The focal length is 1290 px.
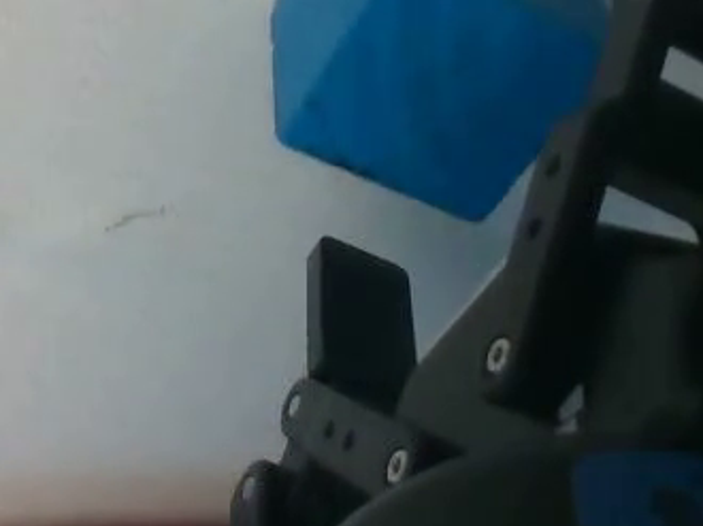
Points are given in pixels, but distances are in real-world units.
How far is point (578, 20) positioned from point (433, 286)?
0.121 metres

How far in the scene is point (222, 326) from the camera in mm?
352

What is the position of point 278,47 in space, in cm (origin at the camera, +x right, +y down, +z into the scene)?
(-1.5, -4.5, 27.0)

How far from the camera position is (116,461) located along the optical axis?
1.279 feet

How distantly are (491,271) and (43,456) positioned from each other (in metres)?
0.147

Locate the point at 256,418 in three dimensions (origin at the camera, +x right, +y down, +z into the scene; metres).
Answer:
(-0.028, 0.046, 0.379)

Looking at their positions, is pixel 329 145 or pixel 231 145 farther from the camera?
pixel 231 145

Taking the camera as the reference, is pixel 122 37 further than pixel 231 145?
No

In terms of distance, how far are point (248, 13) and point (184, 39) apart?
0.016 metres

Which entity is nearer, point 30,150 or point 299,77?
point 299,77

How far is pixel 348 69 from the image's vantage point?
0.239 metres

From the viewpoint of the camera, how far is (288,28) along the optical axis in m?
0.266

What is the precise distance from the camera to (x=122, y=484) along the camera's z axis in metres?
0.397

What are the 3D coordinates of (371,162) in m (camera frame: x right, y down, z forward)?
(0.004, -0.020, 0.254)

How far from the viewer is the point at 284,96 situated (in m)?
0.255

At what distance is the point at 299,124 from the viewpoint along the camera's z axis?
247mm

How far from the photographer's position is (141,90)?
29.7cm

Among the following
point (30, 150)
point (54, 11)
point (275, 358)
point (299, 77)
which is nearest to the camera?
point (299, 77)

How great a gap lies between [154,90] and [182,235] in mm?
45

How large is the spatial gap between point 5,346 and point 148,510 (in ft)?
0.277

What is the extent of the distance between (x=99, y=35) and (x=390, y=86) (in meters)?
0.079

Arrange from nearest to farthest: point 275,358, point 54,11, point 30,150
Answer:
point 54,11 → point 30,150 → point 275,358

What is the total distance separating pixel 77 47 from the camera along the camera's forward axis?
28.7 centimetres
